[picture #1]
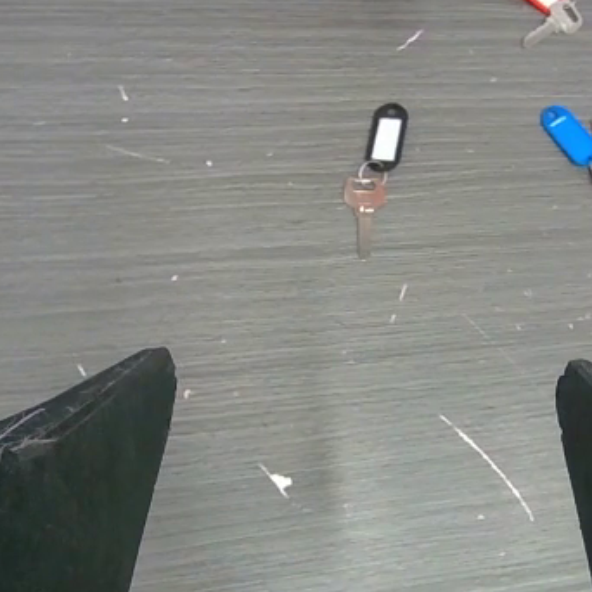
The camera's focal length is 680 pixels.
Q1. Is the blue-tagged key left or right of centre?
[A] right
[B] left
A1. [A] right

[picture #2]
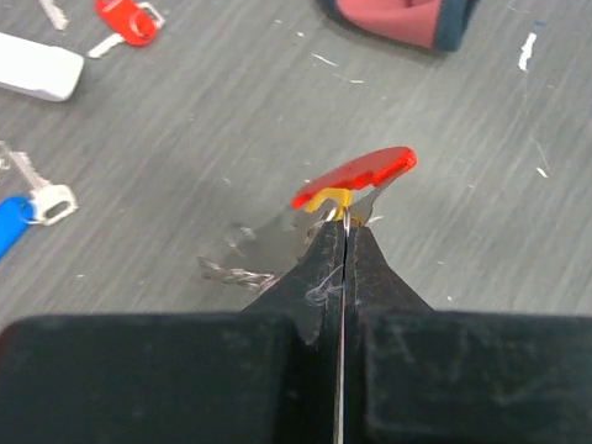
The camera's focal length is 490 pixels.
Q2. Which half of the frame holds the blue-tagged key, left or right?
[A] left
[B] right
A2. [A] left

